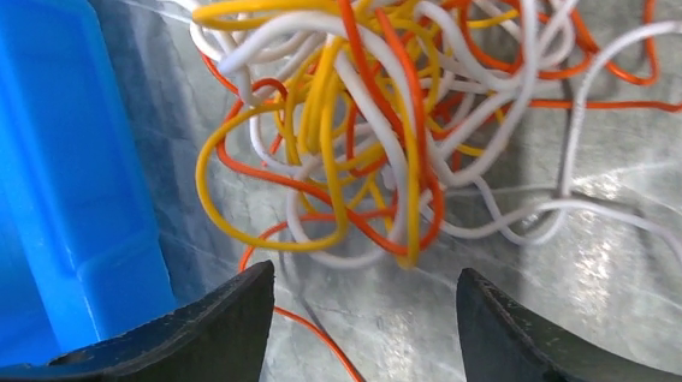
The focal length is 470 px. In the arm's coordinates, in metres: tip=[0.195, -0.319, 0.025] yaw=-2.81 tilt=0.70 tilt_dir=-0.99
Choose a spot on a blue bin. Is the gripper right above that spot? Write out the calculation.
Blue bin: pixel (84, 278)
Where the gripper would land: (375, 264)
Offset right in the image ≈ -0.065 m
Offset up in the image ≈ 0.008 m, after correcting for the viewing angle (in raw pixels, the point is below the landing spot)
Image right, in the arm's axes = (cos(yaw), sin(yaw)) = (cos(-2.81), sin(-2.81)) = (-0.946, -0.326)
Image up, in the arm's axes = (-sin(yaw), cos(yaw)) = (0.326, -0.946)
Move = offset right × image right + offset up × image up = -0.065 × (-0.946, -0.326) + 0.008 × (0.326, -0.946) = (0.064, 0.014) m
New position = tip + move = (0.195, -0.319) + (0.064, 0.014) = (0.259, -0.305) m
Distance to move = √(0.064² + 0.014²) = 0.066 m
Lined up (within 0.02 m)? 0.066 ≥ 0.02, so no
